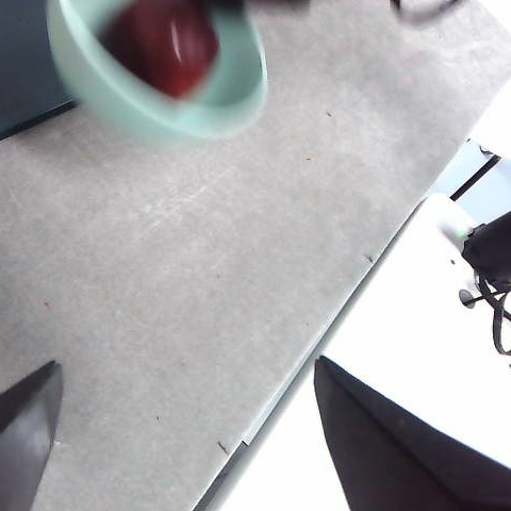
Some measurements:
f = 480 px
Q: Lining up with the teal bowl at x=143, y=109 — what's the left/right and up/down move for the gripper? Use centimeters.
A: The offset is 2.5cm left and 5.5cm up.
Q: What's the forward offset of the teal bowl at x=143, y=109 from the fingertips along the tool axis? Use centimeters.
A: Around 15.6cm forward.
